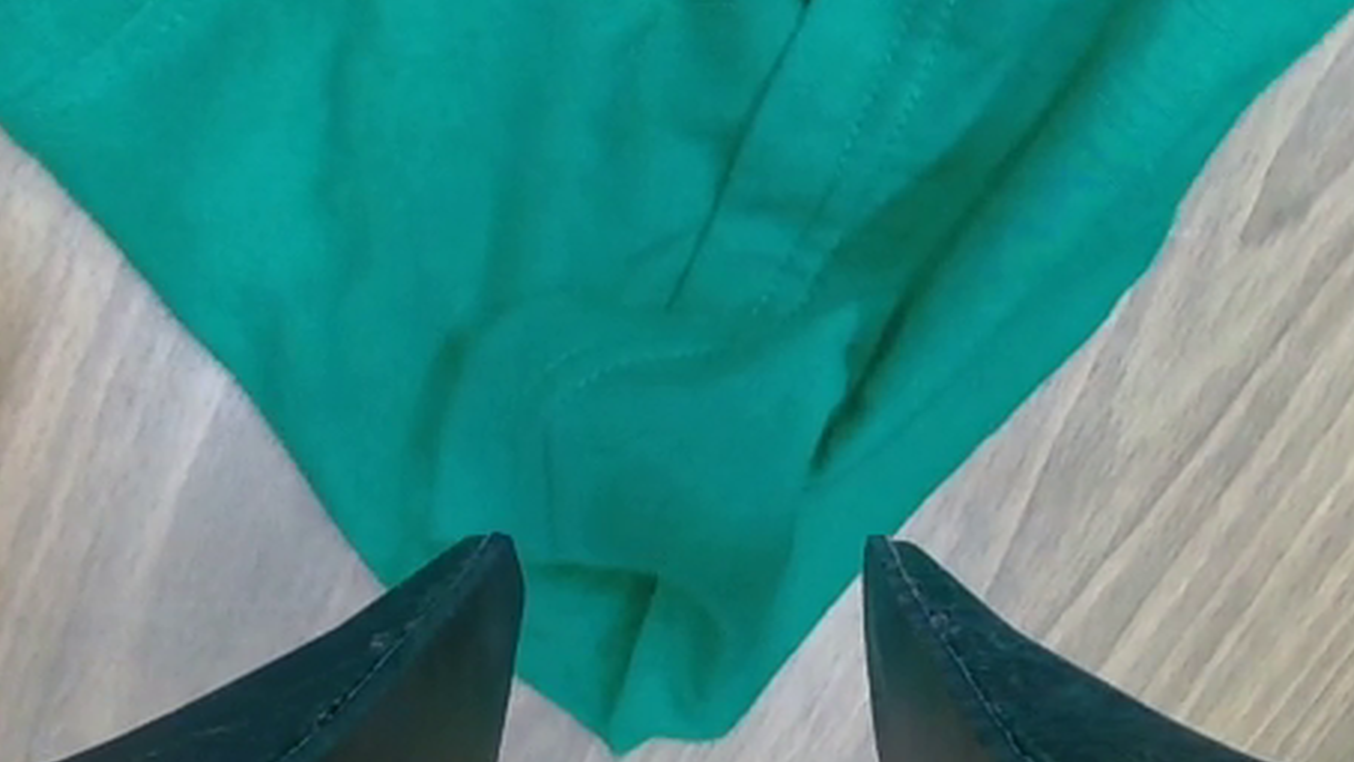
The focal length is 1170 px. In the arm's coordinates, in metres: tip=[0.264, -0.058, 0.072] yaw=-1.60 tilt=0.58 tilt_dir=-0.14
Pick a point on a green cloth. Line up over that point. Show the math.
Green cloth: at (638, 109)
Going straight down, the gripper lands at: (678, 449)
Error right in the picture ≈ -0.006 m
Error up in the picture ≈ 0.053 m
Picture right, in the arm's axes = (cos(yaw), sin(yaw)) = (cos(-1.60), sin(-1.60)) = (-0.029, -1.000)
Picture up, in the arm's axes = (-sin(yaw), cos(yaw)) = (1.000, -0.029)
Move = error right × picture right + error up × picture up = -0.006 × (-0.029, -1.000) + 0.053 × (1.000, -0.029) = (0.053, 0.004) m
New position = tip + move = (0.264, -0.058) + (0.053, 0.004) = (0.317, -0.054) m
Distance to move = √(0.053² + 0.004²) = 0.053 m
Lined up to begin with (within 0.02 m)? 0.053 ≥ 0.02, so no
